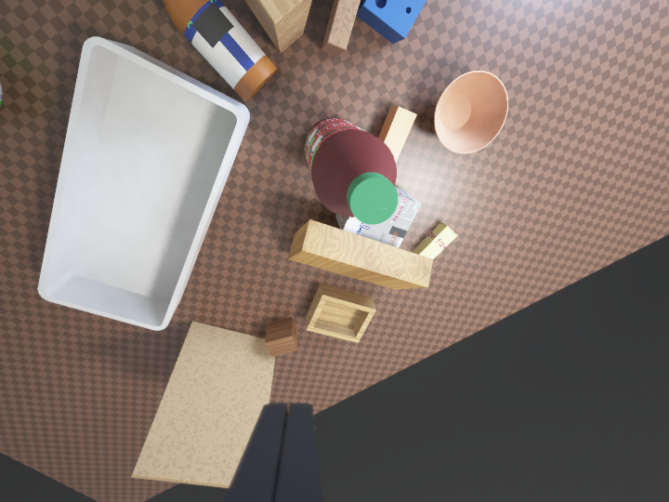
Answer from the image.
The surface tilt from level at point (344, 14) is 0 degrees.
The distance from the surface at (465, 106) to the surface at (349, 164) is 24 cm.
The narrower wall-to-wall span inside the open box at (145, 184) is 12 cm.
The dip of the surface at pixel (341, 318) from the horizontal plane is 0 degrees.
